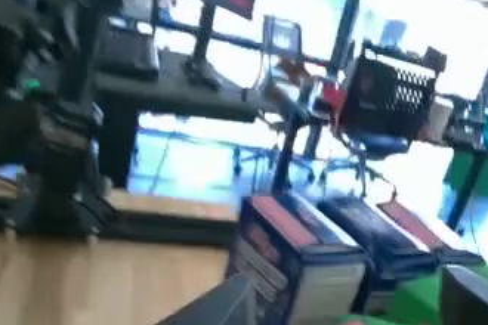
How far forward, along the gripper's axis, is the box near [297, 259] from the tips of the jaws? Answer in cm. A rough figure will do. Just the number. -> 11
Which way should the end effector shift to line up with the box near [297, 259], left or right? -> left
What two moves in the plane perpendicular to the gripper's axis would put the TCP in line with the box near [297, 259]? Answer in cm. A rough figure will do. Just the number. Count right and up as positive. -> -2, -5
